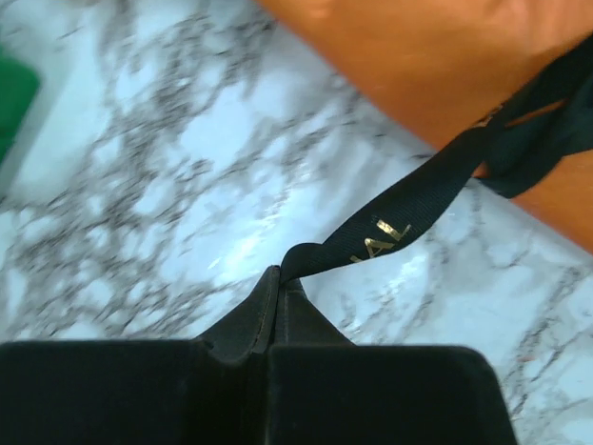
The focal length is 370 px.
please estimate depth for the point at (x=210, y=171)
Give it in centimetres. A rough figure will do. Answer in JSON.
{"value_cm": 26}
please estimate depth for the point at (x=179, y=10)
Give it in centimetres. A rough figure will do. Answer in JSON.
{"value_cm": 25}
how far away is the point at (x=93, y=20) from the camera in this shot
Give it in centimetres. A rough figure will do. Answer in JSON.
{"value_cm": 26}
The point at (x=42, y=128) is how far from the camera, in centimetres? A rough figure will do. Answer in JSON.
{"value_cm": 27}
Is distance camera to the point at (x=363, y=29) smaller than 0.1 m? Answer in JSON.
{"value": false}
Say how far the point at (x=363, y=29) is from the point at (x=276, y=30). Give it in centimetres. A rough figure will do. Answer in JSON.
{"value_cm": 8}
